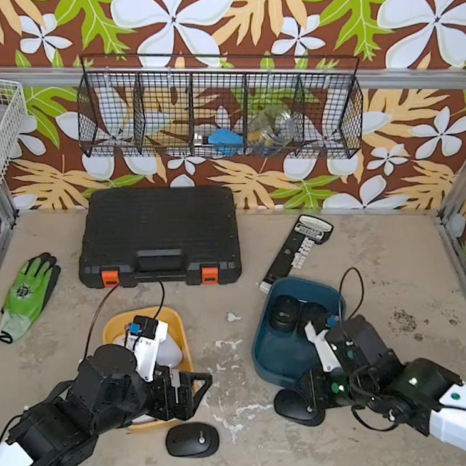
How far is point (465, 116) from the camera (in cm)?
104.0
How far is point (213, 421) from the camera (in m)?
0.881
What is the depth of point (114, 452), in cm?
85.0
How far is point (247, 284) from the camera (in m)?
1.077
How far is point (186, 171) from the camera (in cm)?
116.8
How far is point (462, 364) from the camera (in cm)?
95.9
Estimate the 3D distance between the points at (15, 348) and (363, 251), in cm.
84.8
